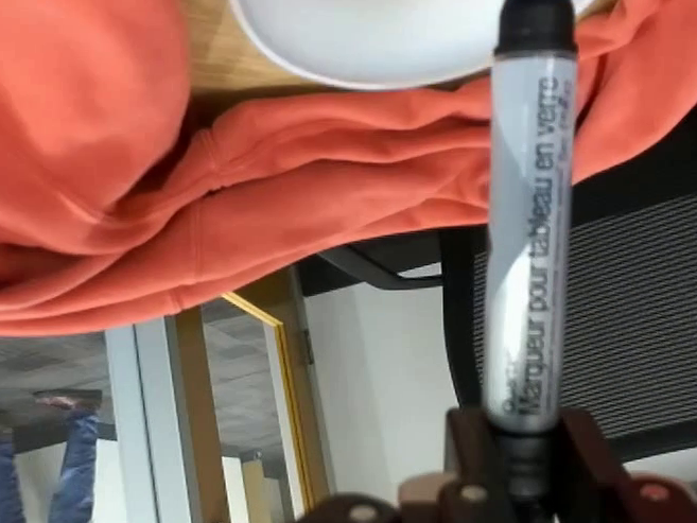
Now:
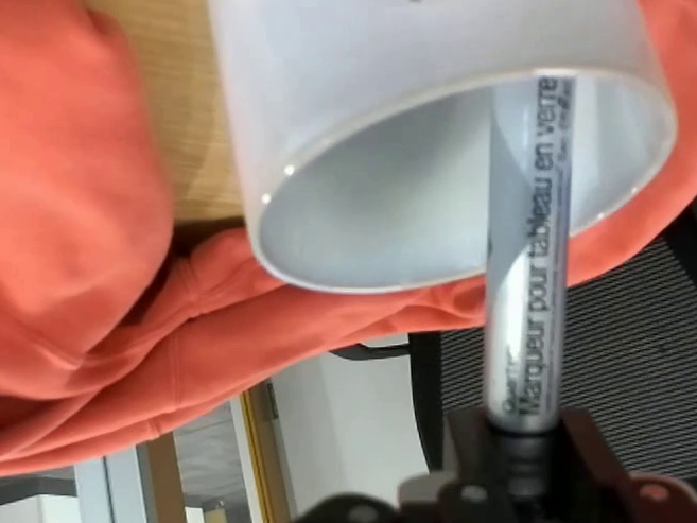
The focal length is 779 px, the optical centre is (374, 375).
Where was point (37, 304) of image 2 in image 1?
[56, 147]
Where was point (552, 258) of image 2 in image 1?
moved
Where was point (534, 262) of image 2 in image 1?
moved
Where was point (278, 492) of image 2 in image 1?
[312, 438]
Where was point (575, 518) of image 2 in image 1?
on the gripper
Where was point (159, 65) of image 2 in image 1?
out of view
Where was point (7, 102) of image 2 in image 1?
out of view
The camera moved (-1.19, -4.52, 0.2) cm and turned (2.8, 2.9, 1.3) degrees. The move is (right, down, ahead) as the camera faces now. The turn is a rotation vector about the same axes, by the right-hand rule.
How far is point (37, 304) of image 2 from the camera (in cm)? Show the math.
Match in image 1: (56, 147)
Lens distortion: small
Without the rotation = (56, 147) rotated by (-2.8, -2.9, -1.3) degrees = (9, 191)
Shift in y = 191 - 304 = -113 px
Pixels from centre = 191 - 375 = -184 px
Depth = (focal length * move down - pixels from centre * move ahead) / shift = (779 * (-4.52) - (-184) * 0.2) / (-113) = (-3521.08 - (-36.8)) / (-113) = -3484.28 / (-113) = 30.8 cm
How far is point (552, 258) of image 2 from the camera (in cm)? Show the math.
Match in image 1: it moved, so can't triangulate
Depth by eye ~ 14.7 cm
